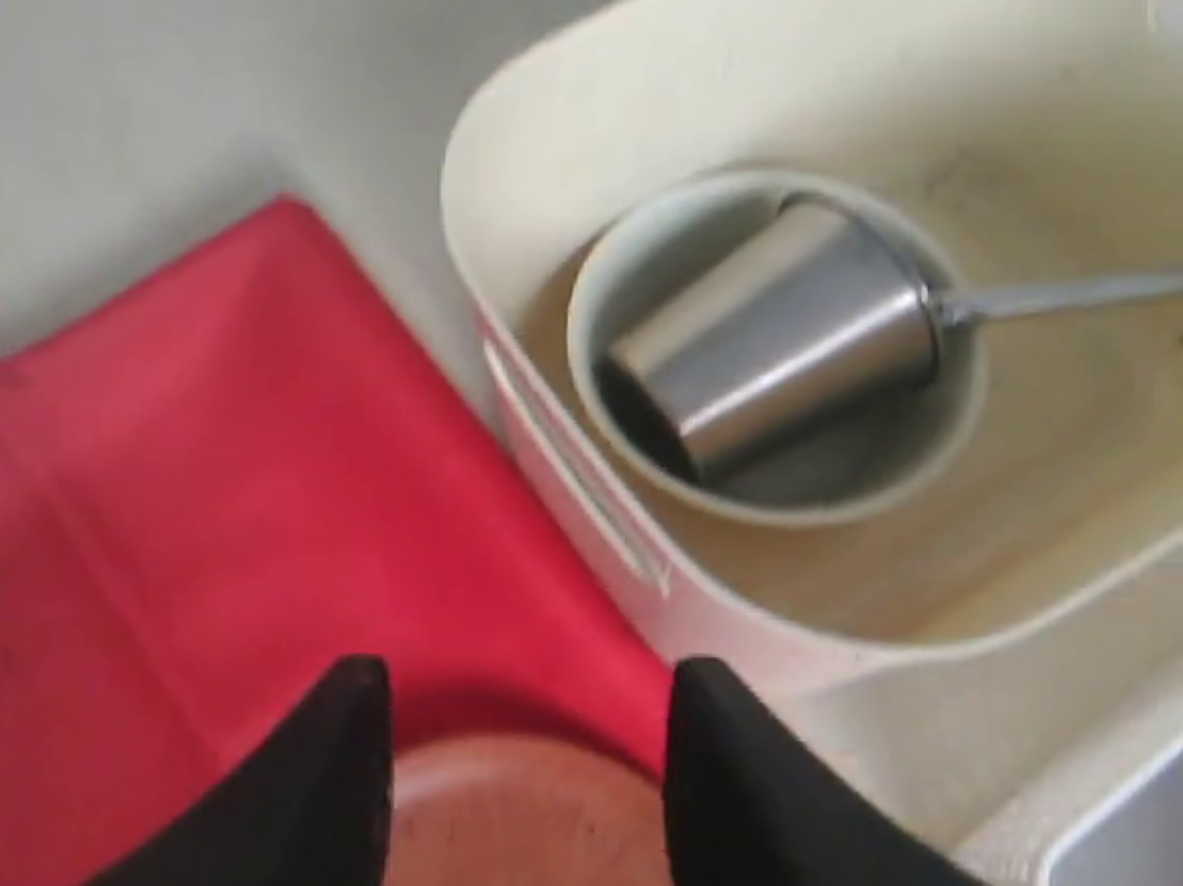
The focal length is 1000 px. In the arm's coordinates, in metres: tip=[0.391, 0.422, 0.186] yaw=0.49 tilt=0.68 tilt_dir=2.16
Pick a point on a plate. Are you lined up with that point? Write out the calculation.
Plate: pixel (530, 860)
Where the gripper would land if lowered straight down: (559, 755)
Gap right in the image ~ -0.009 m
Gap up in the image ~ -0.029 m
Image right, in the arm's axes = (cos(yaw), sin(yaw)) = (cos(0.49), sin(0.49)) = (0.882, 0.471)
Image up, in the arm's axes = (-sin(yaw), cos(yaw)) = (-0.471, 0.882)
Move = gap right * image right + gap up * image up = -0.009 * (0.882, 0.471) + (-0.029) * (-0.471, 0.882) = (0.006, -0.030) m
Goal = tip + move = (0.391, 0.422) + (0.006, -0.030) = (0.397, 0.392) m
Length of the move = sqrt(0.006**2 + (-0.030)**2) = 0.031 m
Lined up (within 0.02 m)? 0.031 >= 0.02, so no
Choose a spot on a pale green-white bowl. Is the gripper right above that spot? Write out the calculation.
Pale green-white bowl: pixel (585, 339)
Where the gripper would land if lowered straight down: (559, 755)
Gap right in the image ~ 0.008 m
Gap up in the image ~ 0.126 m
Image right, in the arm's axes = (cos(yaw), sin(yaw)) = (cos(0.49), sin(0.49)) = (0.882, 0.471)
Image up, in the arm's axes = (-sin(yaw), cos(yaw)) = (-0.471, 0.882)
Move = gap right * image right + gap up * image up = 0.008 * (0.882, 0.471) + 0.126 * (-0.471, 0.882) = (-0.052, 0.115) m
Goal = tip + move = (0.391, 0.422) + (-0.052, 0.115) = (0.339, 0.537) m
Length of the move = sqrt((-0.052)**2 + 0.115**2) = 0.126 m
Lined up (within 0.02 m)? 0.126 >= 0.02, so no
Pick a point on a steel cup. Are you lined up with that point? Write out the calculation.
Steel cup: pixel (773, 339)
Where the gripper would land if lowered straight down: (559, 755)
Gap right in the image ~ 0.064 m
Gap up in the image ~ 0.118 m
Image right, in the arm's axes = (cos(yaw), sin(yaw)) = (cos(0.49), sin(0.49)) = (0.882, 0.471)
Image up, in the arm's axes = (-sin(yaw), cos(yaw)) = (-0.471, 0.882)
Move = gap right * image right + gap up * image up = 0.064 * (0.882, 0.471) + 0.118 * (-0.471, 0.882) = (0.001, 0.134) m
Goal = tip + move = (0.391, 0.422) + (0.001, 0.134) = (0.392, 0.556) m
Length of the move = sqrt(0.001**2 + 0.134**2) = 0.134 m
Lined up (within 0.02 m)? 0.134 >= 0.02, so no
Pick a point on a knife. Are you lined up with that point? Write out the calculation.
Knife: pixel (1063, 299)
Where the gripper would land if lowered straight down: (559, 755)
Gap right in the image ~ 0.182 m
Gap up in the image ~ 0.163 m
Image right, in the arm's axes = (cos(yaw), sin(yaw)) = (cos(0.49), sin(0.49)) = (0.882, 0.471)
Image up, in the arm's axes = (-sin(yaw), cos(yaw)) = (-0.471, 0.882)
Move = gap right * image right + gap up * image up = 0.182 * (0.882, 0.471) + 0.163 * (-0.471, 0.882) = (0.084, 0.229) m
Goal = tip + move = (0.391, 0.422) + (0.084, 0.229) = (0.475, 0.651) m
Length of the move = sqrt(0.084**2 + 0.229**2) = 0.244 m
Lined up (within 0.02 m)? 0.244 >= 0.02, so no
